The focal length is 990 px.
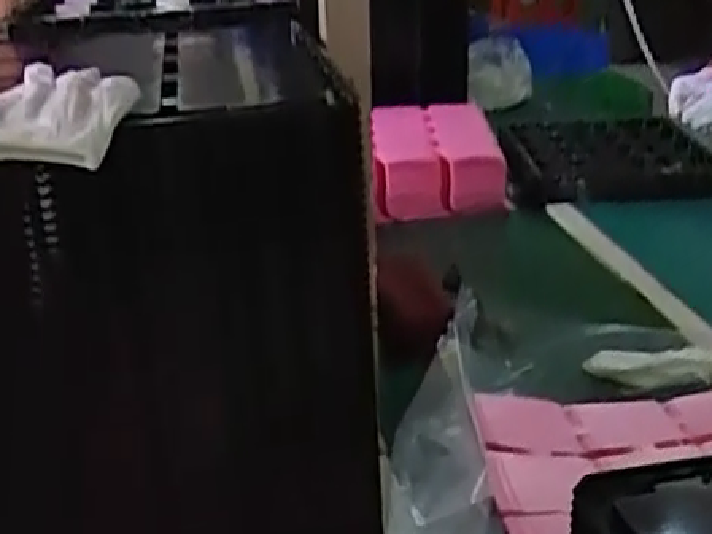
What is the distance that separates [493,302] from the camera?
135.5cm

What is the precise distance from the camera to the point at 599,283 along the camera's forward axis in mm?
1424

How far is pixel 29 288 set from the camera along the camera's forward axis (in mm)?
793

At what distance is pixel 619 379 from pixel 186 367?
480 mm

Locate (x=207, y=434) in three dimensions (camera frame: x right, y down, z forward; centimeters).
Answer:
(-17.0, 19.2, 113.4)

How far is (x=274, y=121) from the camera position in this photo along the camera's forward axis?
2.104 ft

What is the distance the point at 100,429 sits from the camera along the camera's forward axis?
108.8 centimetres

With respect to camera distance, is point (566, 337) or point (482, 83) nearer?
point (566, 337)

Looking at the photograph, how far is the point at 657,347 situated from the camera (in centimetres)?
111.0

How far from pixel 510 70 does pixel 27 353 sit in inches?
82.20

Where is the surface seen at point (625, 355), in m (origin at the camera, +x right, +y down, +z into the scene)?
(0.300, 0.098, 1.104)

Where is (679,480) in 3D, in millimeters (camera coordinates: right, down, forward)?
(212, 140, 650)

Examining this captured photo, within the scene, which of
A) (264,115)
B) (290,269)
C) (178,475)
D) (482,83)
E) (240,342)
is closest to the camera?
(264,115)

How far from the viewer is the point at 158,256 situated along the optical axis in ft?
2.82

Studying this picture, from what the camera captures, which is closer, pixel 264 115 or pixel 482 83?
pixel 264 115

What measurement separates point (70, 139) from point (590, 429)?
25.71 inches

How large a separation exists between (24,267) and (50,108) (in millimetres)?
219

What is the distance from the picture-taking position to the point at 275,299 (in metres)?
0.95

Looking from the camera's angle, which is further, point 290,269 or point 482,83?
point 482,83

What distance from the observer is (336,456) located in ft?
2.96

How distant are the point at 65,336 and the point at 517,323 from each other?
0.68m

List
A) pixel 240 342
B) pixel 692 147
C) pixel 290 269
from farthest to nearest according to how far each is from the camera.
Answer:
1. pixel 692 147
2. pixel 240 342
3. pixel 290 269

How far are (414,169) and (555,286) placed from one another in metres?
0.50
